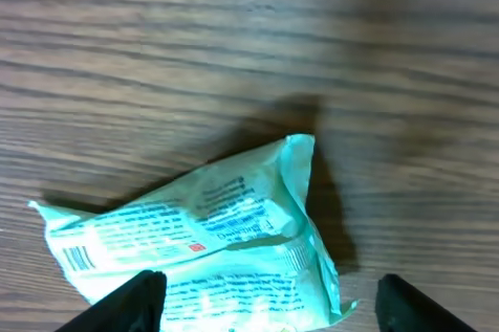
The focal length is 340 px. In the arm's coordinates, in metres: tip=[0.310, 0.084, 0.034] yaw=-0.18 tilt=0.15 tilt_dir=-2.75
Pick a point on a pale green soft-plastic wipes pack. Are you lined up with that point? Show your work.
Pale green soft-plastic wipes pack: at (219, 229)
Spot straight below the gripper: (279, 238)
Gap right in the picture ≈ -0.021 m
Gap up in the picture ≈ 0.000 m
Picture right, in the arm's axes = (cos(yaw), sin(yaw)) = (cos(-0.18), sin(-0.18)) = (0.984, -0.179)
Picture up, in the arm's axes = (-sin(yaw), cos(yaw)) = (0.179, 0.984)
Move = gap right × picture right + gap up × picture up = -0.021 × (0.984, -0.179) + 0.000 × (0.179, 0.984) = (-0.021, 0.004) m
Goal = tip + move = (0.310, 0.084) + (-0.021, 0.004) = (0.289, 0.088) m
Length of the move = √((-0.021)² + 0.004²) = 0.021 m
Lined up (within 0.02 m)? 0.021 ≥ 0.02, so no
